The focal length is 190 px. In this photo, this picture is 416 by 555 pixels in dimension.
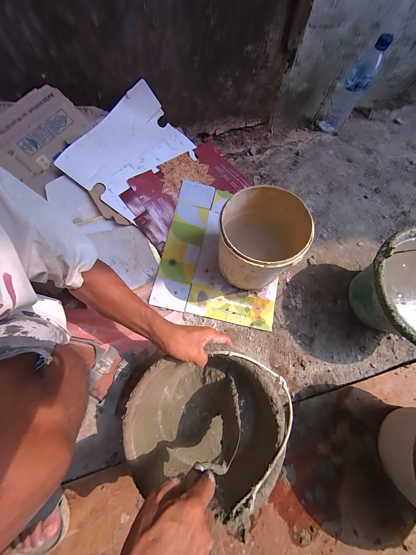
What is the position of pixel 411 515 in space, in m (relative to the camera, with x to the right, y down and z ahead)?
(0.366, 0.429, 0.351)

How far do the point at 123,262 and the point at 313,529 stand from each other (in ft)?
2.226

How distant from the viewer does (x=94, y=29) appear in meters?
0.392

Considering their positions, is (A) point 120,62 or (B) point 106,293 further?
(A) point 120,62

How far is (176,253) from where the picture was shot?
0.551 meters

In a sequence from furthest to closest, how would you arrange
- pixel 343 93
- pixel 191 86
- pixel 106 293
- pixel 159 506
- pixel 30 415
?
1. pixel 343 93
2. pixel 191 86
3. pixel 106 293
4. pixel 159 506
5. pixel 30 415

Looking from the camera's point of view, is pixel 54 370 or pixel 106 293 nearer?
pixel 54 370

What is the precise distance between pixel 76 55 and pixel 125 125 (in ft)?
0.461

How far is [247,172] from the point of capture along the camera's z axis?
0.653 meters

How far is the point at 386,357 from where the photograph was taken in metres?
0.474

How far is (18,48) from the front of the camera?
40.2 centimetres

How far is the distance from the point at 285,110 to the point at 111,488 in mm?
1113

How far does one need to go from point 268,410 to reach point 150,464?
0.719ft

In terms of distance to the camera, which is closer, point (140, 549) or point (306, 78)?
point (140, 549)

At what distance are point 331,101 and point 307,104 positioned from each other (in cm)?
7.3

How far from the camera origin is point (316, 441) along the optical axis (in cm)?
41.2

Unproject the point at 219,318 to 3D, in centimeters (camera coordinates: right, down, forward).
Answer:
(3.0, 10.7, 51.2)

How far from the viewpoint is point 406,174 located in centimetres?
61.1

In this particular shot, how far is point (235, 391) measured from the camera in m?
0.340

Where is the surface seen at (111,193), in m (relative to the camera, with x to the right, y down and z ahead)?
(-0.250, -0.216, 0.502)

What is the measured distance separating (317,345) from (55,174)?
2.568ft

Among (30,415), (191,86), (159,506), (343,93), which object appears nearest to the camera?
(30,415)

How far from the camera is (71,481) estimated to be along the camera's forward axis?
0.412 meters
